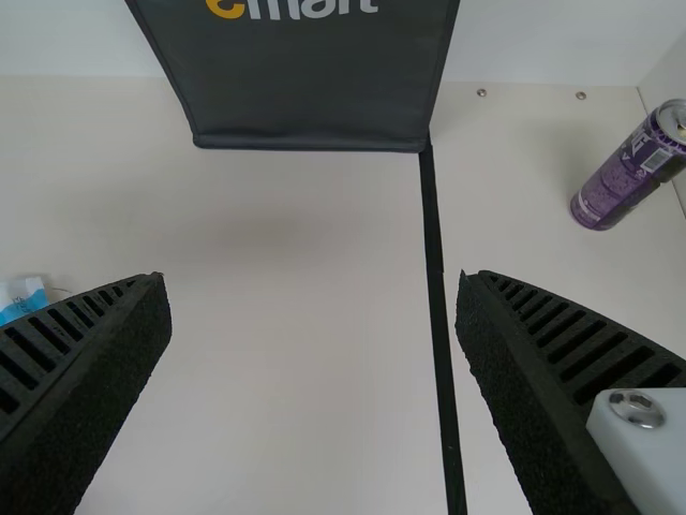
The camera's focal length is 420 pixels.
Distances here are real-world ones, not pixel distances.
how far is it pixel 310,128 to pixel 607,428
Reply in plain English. Looks like 497 mm.
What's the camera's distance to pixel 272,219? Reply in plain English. 496 mm, roughly.
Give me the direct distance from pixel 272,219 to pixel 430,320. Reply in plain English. The distance is about 213 mm.
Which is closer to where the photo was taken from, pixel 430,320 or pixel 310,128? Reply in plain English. Pixel 430,320 is closer to the camera.
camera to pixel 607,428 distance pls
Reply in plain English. It's 61 mm away.
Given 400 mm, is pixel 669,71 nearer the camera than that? no
